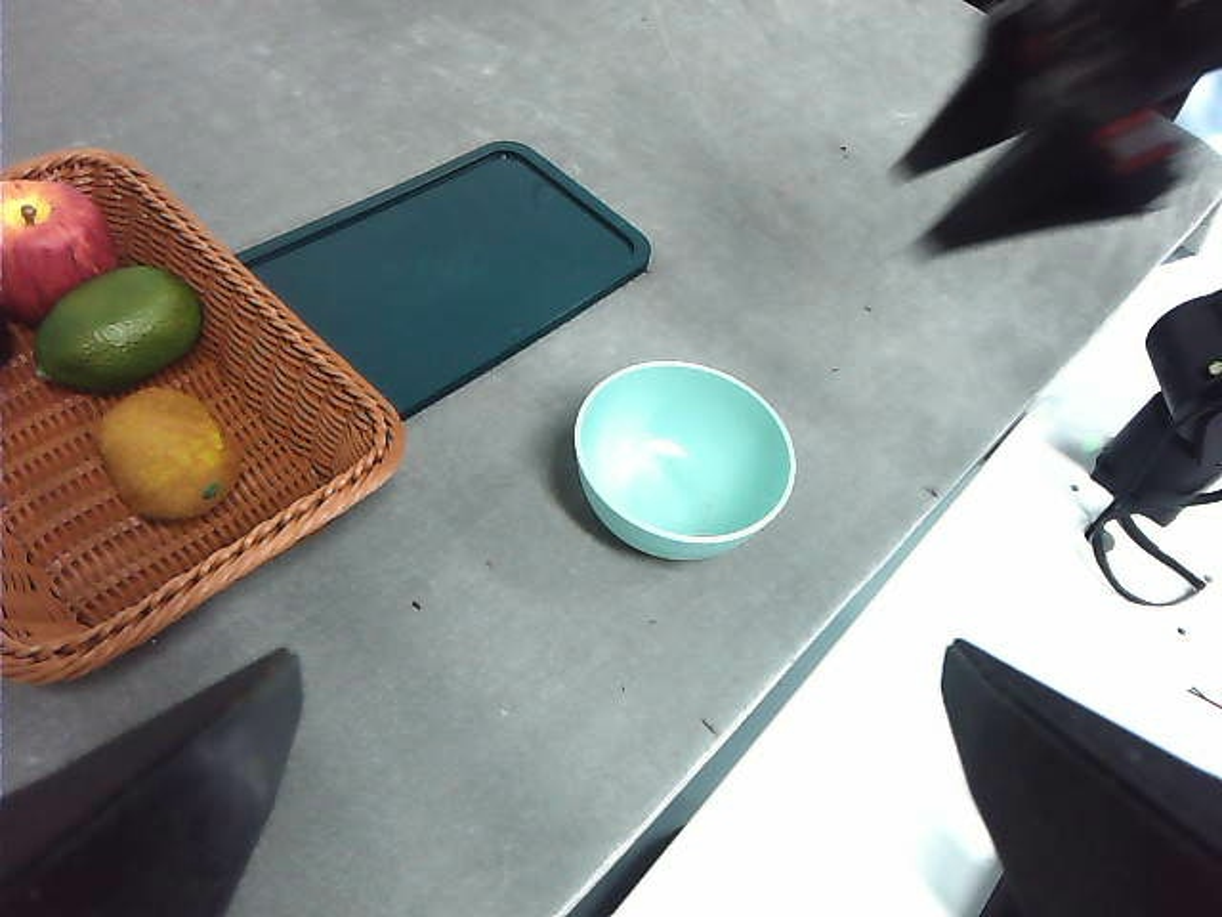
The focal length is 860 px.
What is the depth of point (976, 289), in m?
0.68
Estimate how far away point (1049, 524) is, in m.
0.54
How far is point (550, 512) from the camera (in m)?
0.49
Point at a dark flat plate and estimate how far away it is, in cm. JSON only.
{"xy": [440, 268], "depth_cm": 57.9}
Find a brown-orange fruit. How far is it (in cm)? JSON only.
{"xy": [167, 455], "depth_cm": 39.9}
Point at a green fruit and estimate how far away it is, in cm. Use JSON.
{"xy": [119, 327], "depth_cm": 43.7}
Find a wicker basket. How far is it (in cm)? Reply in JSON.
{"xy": [287, 409], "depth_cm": 46.0}
